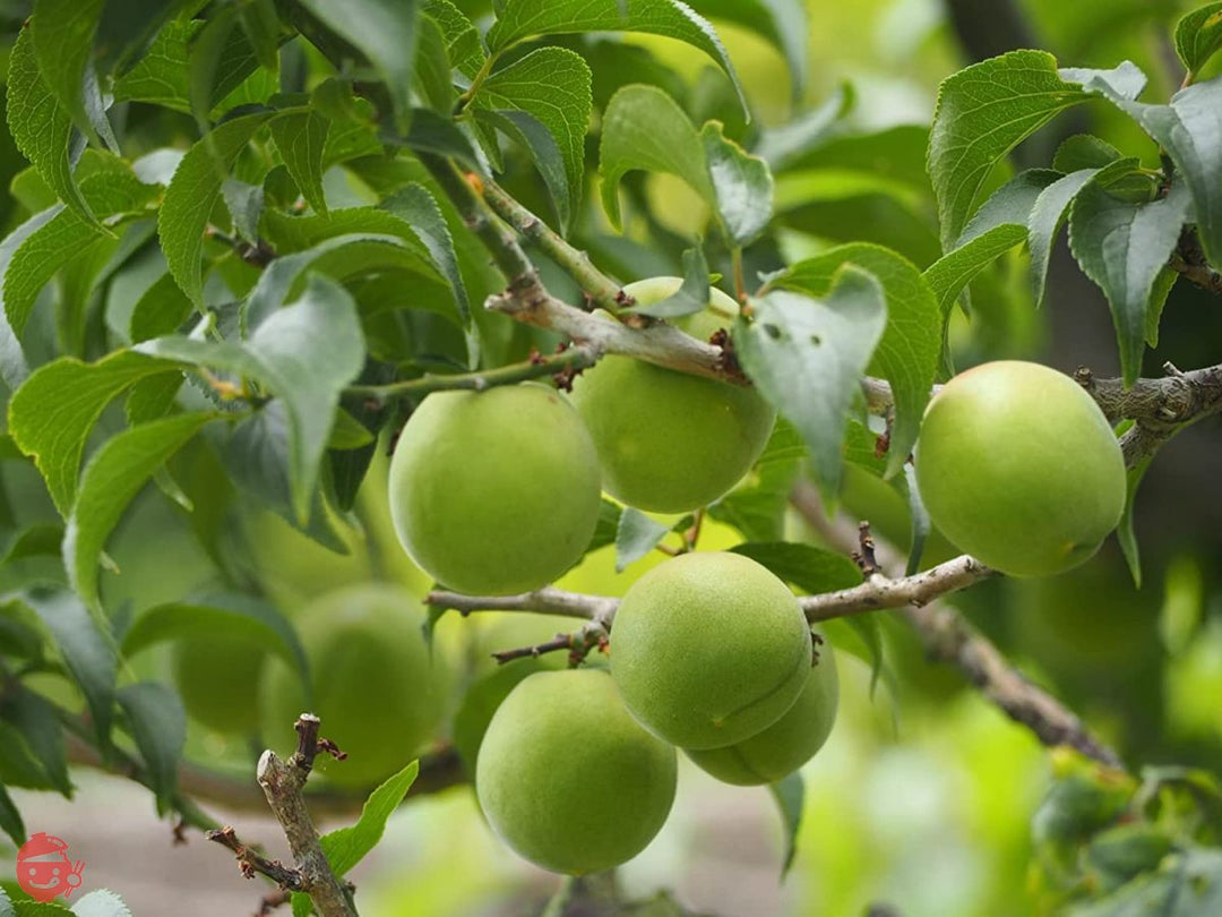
How long do you think the twig @ (485, 377) is? Roughly is fine.
5 cm.
How far off is the green leaf @ (291, 369) from whoever took this picture? Roughly is fine.
36 cm.
open gripper how much for the green leaf @ (291, 369)? Roughly is fine.
3 cm.
